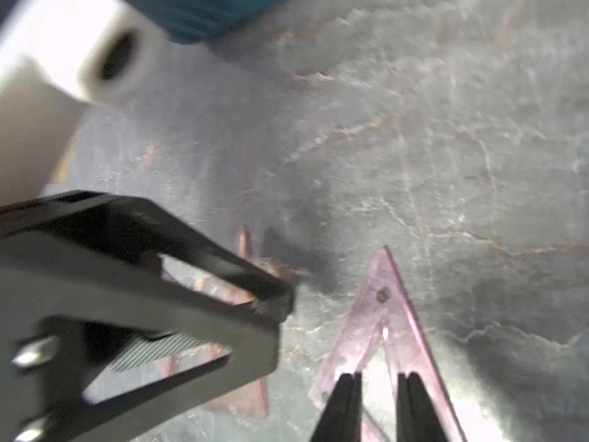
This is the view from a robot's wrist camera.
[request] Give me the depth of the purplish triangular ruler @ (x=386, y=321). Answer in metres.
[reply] 0.124 m, roughly.
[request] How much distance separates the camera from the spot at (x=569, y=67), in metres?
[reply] 0.076 m from the camera.
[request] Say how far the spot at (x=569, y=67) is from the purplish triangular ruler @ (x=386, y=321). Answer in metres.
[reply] That's roughly 0.095 m.
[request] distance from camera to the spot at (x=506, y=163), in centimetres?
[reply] It's roughly 9.0 cm from the lens.
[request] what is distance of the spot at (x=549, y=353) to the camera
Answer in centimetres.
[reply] Close to 8.3 cm.
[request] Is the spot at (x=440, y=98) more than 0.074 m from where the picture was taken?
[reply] Yes
